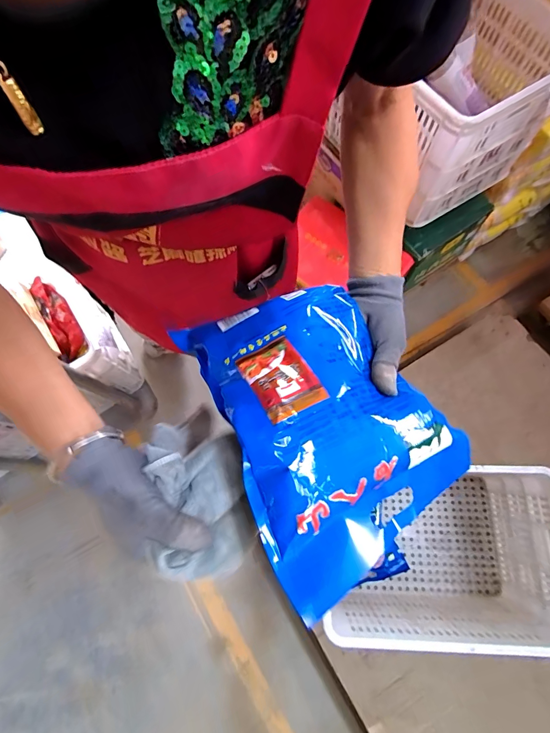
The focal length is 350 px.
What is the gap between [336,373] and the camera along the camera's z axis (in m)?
0.304

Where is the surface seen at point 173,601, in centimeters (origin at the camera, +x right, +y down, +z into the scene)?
(-31.9, 73.9, 110.4)

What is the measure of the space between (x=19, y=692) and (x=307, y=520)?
146.3 cm

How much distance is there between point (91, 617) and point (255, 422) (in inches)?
51.62

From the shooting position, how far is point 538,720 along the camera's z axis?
2.983 feet

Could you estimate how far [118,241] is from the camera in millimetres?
372

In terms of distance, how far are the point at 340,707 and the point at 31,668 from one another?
0.966 meters

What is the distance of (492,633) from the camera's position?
726 millimetres

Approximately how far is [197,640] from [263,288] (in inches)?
45.65

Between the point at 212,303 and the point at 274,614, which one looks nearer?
the point at 212,303

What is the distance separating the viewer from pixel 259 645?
1.098 meters

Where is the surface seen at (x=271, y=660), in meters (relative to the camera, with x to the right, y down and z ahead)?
(-0.011, 0.909, 1.086)

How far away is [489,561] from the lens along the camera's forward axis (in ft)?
3.234

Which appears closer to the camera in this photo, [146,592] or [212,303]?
[212,303]

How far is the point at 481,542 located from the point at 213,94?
1216 mm

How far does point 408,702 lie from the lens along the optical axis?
0.943 meters

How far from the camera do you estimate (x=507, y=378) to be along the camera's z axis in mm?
1172

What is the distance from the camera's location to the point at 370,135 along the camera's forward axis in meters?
0.324

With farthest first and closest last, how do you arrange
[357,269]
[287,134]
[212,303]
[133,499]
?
[212,303] > [357,269] > [133,499] > [287,134]

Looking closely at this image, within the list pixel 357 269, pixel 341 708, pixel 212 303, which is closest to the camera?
pixel 357 269

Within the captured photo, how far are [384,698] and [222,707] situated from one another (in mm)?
483

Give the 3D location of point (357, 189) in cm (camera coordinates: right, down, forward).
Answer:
(8.2, -17.7, 35.2)
